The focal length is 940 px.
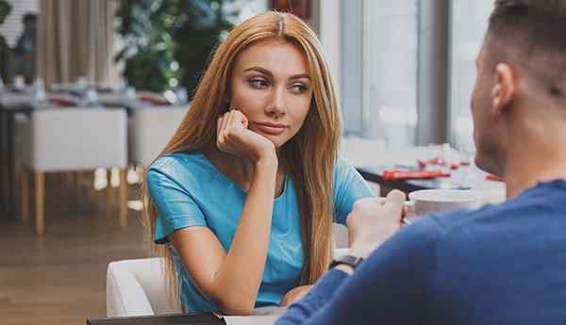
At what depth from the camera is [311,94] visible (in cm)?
195

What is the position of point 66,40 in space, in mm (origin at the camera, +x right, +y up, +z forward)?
(-3136, 1763, 13656)

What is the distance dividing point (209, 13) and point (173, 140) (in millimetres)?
7853

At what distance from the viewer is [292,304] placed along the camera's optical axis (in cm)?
107

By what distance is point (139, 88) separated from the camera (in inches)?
410

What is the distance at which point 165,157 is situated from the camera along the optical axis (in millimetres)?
1951

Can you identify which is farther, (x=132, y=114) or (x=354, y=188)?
(x=132, y=114)

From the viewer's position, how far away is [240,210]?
1.93 meters

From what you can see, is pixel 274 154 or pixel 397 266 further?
pixel 274 154

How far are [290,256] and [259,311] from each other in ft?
0.59

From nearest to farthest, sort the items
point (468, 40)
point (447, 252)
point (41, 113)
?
point (447, 252)
point (468, 40)
point (41, 113)

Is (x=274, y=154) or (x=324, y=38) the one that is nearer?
(x=274, y=154)

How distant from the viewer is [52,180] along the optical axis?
9.66 meters

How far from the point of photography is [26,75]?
12.8m

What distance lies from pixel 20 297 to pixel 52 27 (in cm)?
950

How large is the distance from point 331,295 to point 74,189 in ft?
26.7

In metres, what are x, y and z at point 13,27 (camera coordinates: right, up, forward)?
(-4.12, 2.07, 14.44)

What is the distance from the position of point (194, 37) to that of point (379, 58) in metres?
2.84

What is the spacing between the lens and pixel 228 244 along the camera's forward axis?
1915 mm

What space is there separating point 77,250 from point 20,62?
7.40 metres

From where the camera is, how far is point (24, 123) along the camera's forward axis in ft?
24.2

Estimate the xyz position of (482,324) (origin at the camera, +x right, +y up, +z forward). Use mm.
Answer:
(184, -149, 867)

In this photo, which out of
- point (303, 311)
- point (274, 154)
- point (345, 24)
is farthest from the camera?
point (345, 24)
